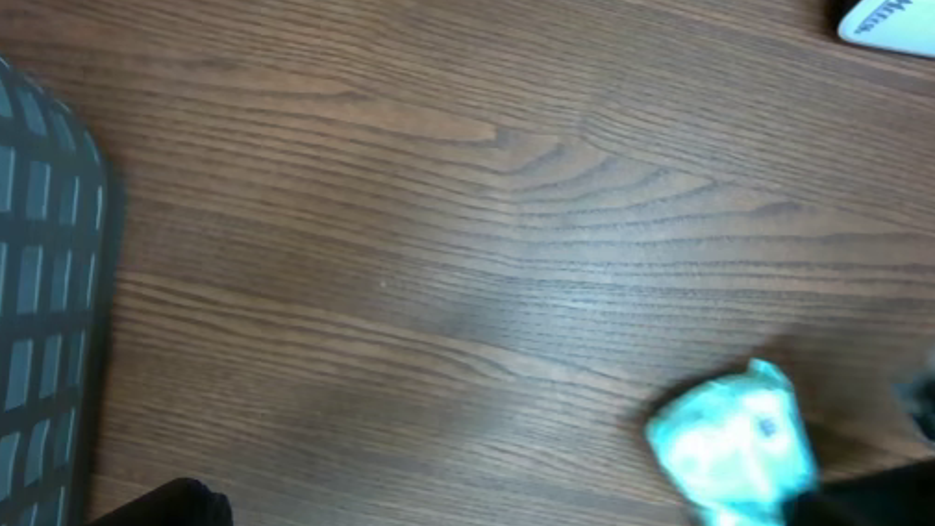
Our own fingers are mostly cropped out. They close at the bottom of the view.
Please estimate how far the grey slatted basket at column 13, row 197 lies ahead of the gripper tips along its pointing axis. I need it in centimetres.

13.8 cm.

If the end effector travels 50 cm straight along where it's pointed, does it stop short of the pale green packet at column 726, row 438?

No.

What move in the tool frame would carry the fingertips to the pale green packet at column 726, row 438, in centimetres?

12.2 cm right, 13.5 cm down, 18.7 cm forward.

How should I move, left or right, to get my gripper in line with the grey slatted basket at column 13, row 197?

Left.

